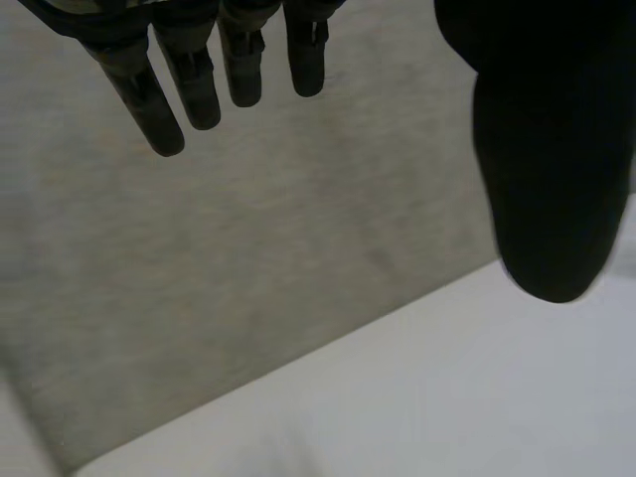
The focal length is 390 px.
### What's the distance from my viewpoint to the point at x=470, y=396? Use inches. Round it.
Maybe 17 inches.

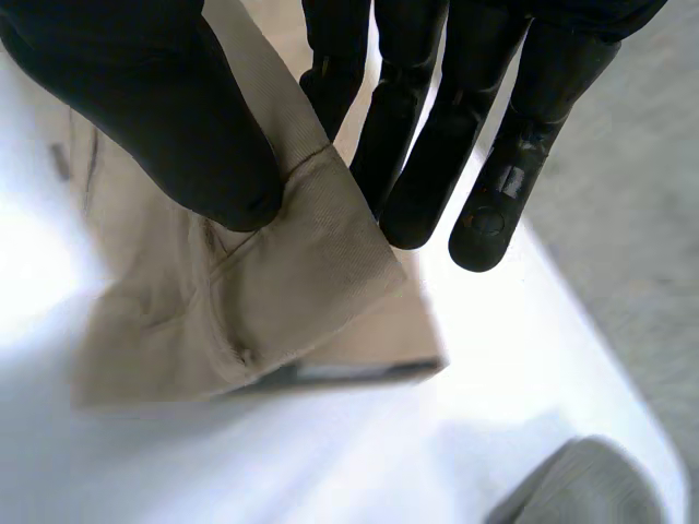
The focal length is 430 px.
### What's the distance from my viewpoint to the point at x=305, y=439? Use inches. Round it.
Maybe 10 inches.

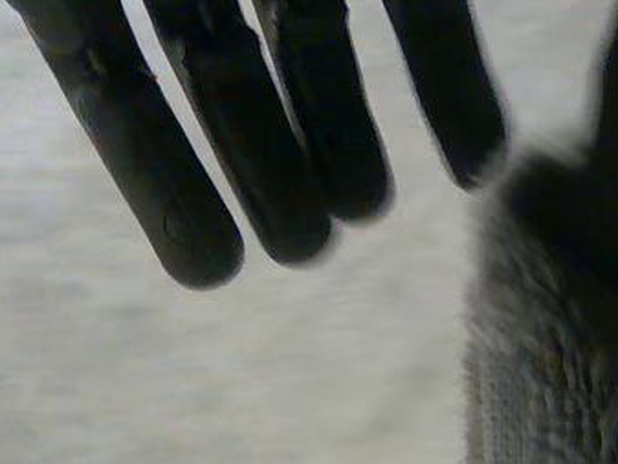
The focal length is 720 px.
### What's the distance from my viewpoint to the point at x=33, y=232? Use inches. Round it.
Maybe 27 inches.

